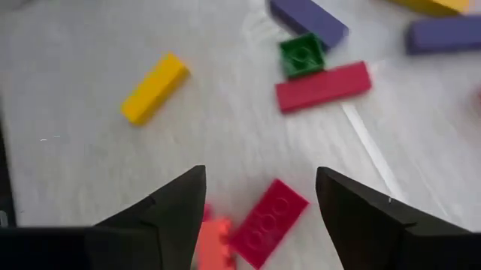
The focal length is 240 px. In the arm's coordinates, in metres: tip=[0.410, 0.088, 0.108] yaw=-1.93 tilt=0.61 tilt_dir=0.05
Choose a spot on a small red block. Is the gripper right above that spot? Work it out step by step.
Small red block: at (276, 212)
Where the gripper would land: (283, 179)
Gap right in the image ≈ -0.007 m
Gap up in the image ≈ -0.025 m
Image right, in the arm's axes = (cos(yaw), sin(yaw)) = (cos(-1.93), sin(-1.93)) = (-0.352, -0.936)
Image up, in the arm's axes = (-sin(yaw), cos(yaw)) = (0.936, -0.352)
Move = gap right · image right + gap up · image up = -0.007 · (-0.352, -0.936) + (-0.025) · (0.936, -0.352) = (-0.021, 0.015) m
New position = tip + move = (0.410, 0.088) + (-0.021, 0.015) = (0.389, 0.103) m
Length of the move = √((-0.021)² + 0.015²) = 0.026 m
Lined up (within 0.02 m)? 0.026 ≥ 0.02, so no
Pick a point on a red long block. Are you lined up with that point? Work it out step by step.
Red long block: at (343, 82)
Where the gripper would land: (283, 179)
Gap right in the image ≈ 0.050 m
Gap up in the image ≈ 0.078 m
Image right, in the arm's axes = (cos(yaw), sin(yaw)) = (cos(-1.93), sin(-1.93)) = (-0.352, -0.936)
Image up, in the arm's axes = (-sin(yaw), cos(yaw)) = (0.936, -0.352)
Move = gap right · image right + gap up · image up = 0.050 · (-0.352, -0.936) + 0.078 · (0.936, -0.352) = (0.055, -0.074) m
New position = tip + move = (0.410, 0.088) + (0.055, -0.074) = (0.465, 0.014) m
Length of the move = √(0.055² + (-0.074)²) = 0.092 m
Lined up (within 0.02 m)? 0.092 ≥ 0.02, so no
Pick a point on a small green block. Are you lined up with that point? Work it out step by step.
Small green block: at (301, 51)
Where the gripper would land: (283, 179)
Gap right in the image ≈ 0.018 m
Gap up in the image ≈ 0.107 m
Image right, in the arm's axes = (cos(yaw), sin(yaw)) = (cos(-1.93), sin(-1.93)) = (-0.352, -0.936)
Image up, in the arm's axes = (-sin(yaw), cos(yaw)) = (0.936, -0.352)
Move = gap right · image right + gap up · image up = 0.018 · (-0.352, -0.936) + 0.107 · (0.936, -0.352) = (0.094, -0.055) m
New position = tip + move = (0.410, 0.088) + (0.094, -0.055) = (0.504, 0.033) m
Length of the move = √(0.094² + (-0.055)²) = 0.109 m
Lined up (within 0.02 m)? 0.109 ≥ 0.02, so no
